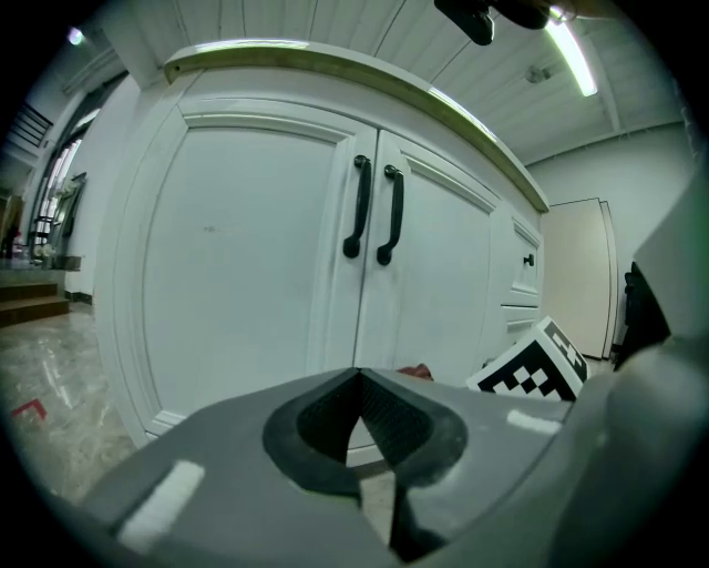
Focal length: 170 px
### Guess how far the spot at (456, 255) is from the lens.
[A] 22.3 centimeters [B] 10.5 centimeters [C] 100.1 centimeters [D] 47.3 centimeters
[A] 22.3 centimeters

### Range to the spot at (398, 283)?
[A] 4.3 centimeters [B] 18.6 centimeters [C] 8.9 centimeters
[B] 18.6 centimeters

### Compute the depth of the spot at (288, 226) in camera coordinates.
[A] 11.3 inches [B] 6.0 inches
[B] 6.0 inches

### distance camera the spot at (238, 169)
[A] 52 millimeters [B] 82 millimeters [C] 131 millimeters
[C] 131 millimeters

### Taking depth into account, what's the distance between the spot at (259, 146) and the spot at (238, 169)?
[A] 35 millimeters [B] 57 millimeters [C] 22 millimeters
[A] 35 millimeters

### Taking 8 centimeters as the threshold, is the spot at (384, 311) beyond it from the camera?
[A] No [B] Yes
[B] Yes

